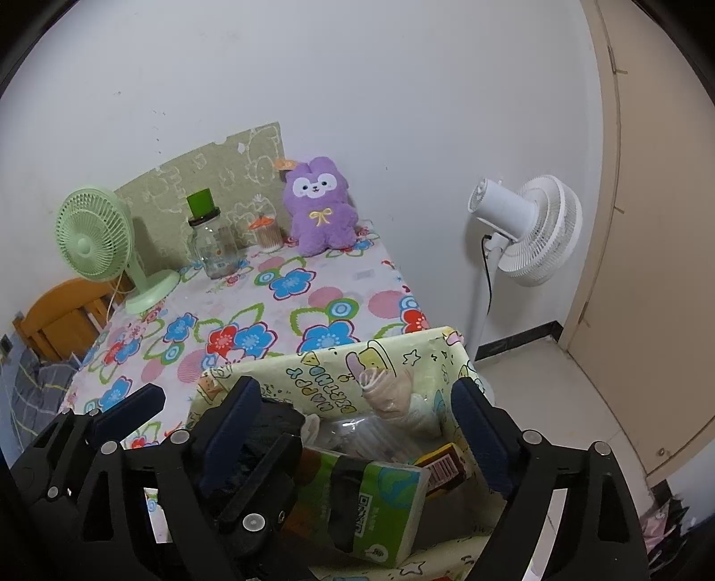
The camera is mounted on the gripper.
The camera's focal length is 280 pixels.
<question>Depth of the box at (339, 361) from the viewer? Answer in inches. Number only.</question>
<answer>7.6</answer>
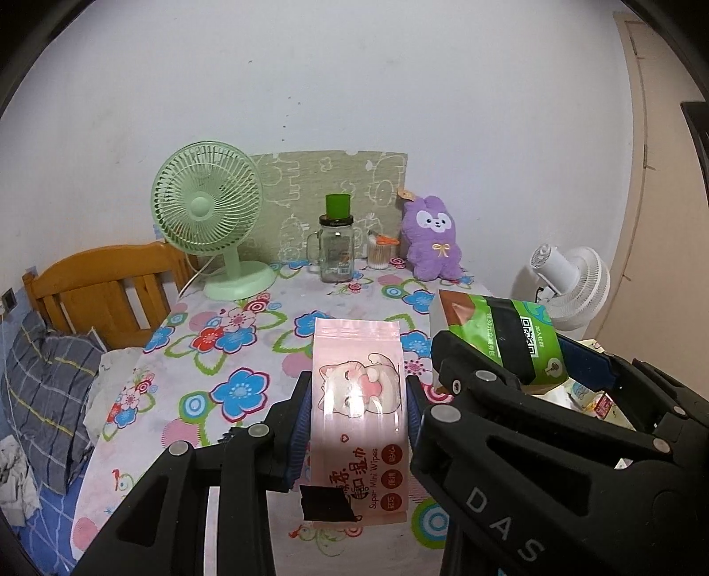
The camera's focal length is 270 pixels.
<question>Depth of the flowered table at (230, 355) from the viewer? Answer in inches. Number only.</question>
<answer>15.3</answer>
